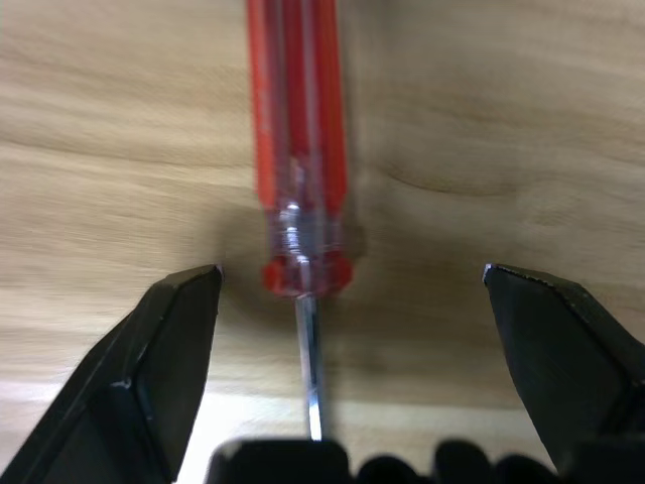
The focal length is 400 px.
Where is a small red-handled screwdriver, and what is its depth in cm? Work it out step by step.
Location: (294, 32)
Endpoints: (267, 220), (339, 216)
Size in the image = sqrt((339 - 267)^2 + (220 - 216)^2) = 72 px
Real size: about 1.8 cm
Depth = focal length * real size / size in the image = 400 * 1.8 / 72 = 10.0 cm
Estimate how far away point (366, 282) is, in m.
0.11
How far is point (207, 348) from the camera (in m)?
0.09
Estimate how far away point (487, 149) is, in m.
0.12
